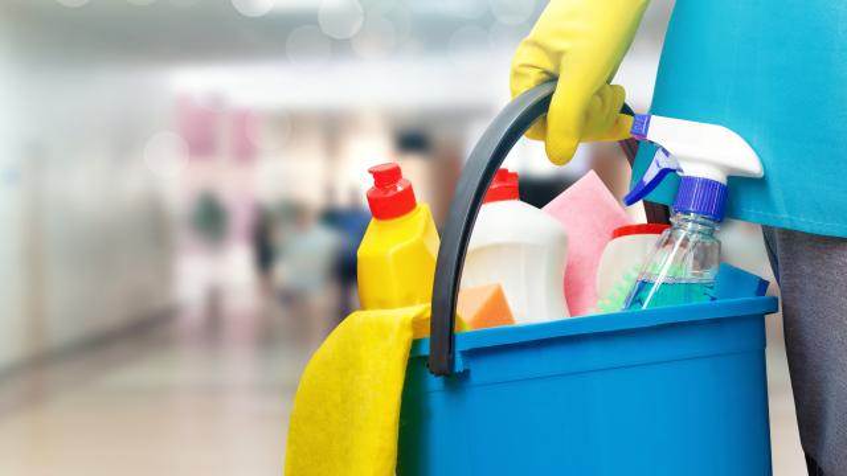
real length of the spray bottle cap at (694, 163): 0.3 feet
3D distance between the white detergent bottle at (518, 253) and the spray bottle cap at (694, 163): 0.7 feet
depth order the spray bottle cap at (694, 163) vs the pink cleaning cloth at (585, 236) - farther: the pink cleaning cloth
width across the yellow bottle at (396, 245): 0.2 feet
